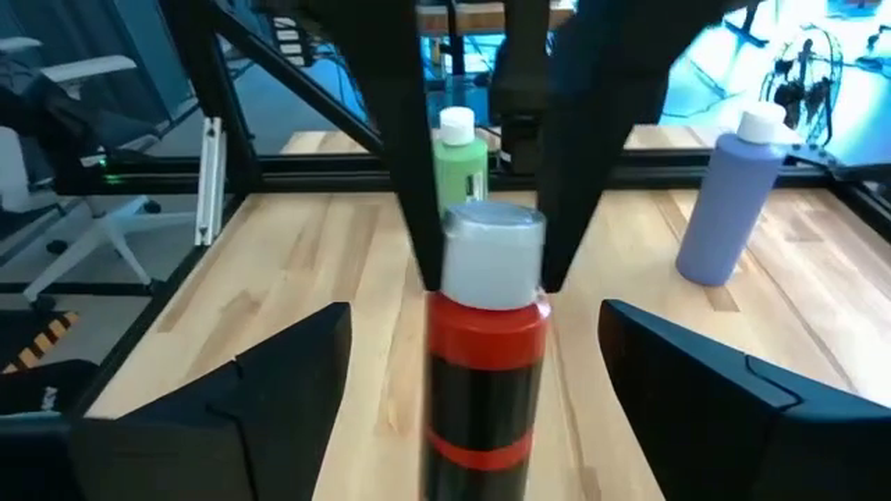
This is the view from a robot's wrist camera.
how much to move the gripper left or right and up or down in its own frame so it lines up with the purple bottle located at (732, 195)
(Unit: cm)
22.7 cm to the right, 3.5 cm down
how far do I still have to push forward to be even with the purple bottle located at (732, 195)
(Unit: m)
0.266 m
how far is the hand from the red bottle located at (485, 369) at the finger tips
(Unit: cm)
1.1 cm
